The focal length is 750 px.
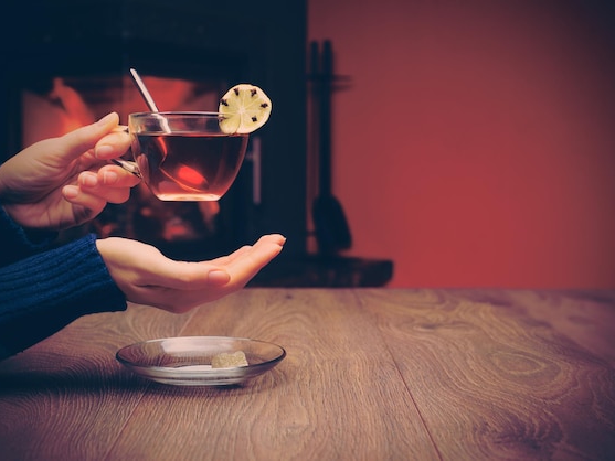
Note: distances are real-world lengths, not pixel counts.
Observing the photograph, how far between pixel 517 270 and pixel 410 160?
68 cm

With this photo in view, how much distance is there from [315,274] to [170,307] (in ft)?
7.59

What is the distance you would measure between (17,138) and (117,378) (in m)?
2.40

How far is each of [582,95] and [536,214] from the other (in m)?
0.54

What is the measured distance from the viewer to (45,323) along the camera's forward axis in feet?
2.28

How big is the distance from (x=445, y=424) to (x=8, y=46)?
103 inches

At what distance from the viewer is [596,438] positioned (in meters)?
0.57

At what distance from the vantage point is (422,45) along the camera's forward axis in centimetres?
331

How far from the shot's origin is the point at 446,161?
3319 millimetres

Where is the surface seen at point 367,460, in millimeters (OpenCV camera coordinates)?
(41, 160, 521)

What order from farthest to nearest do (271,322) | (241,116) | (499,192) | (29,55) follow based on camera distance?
(499,192)
(29,55)
(271,322)
(241,116)

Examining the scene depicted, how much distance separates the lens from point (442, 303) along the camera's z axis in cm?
119

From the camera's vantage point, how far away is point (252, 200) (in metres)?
3.12

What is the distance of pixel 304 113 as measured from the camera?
339 centimetres

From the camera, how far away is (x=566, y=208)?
10.7ft

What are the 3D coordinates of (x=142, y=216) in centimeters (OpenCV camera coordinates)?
(-63, -5, 286)

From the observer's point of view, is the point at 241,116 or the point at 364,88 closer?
the point at 241,116

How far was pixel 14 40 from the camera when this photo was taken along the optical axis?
2763 mm

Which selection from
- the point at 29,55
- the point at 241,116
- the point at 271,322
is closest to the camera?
the point at 241,116

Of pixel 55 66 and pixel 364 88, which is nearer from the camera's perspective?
pixel 55 66

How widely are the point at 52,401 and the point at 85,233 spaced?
2286mm

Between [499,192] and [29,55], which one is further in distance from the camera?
[499,192]

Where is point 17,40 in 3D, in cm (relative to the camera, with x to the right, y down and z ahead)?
(-107, -70, 276)
